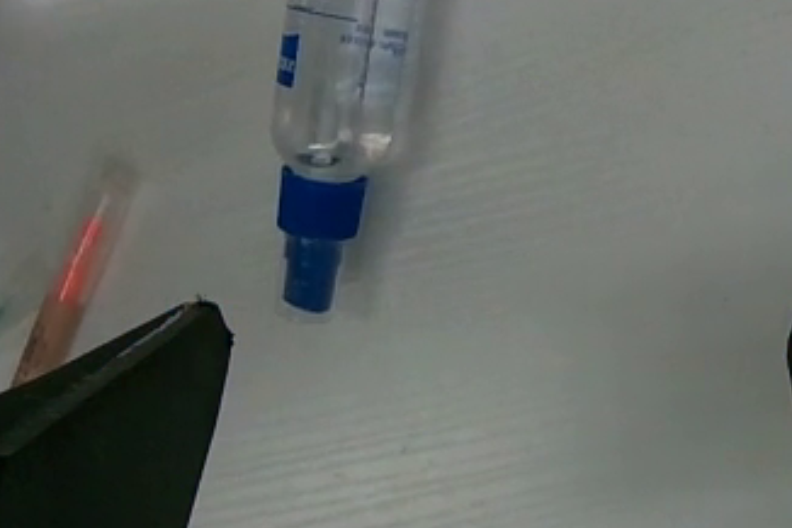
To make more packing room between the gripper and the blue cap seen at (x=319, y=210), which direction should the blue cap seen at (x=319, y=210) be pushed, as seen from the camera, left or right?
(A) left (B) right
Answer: (A) left
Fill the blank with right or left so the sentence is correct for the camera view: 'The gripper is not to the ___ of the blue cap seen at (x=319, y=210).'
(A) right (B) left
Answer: (B) left
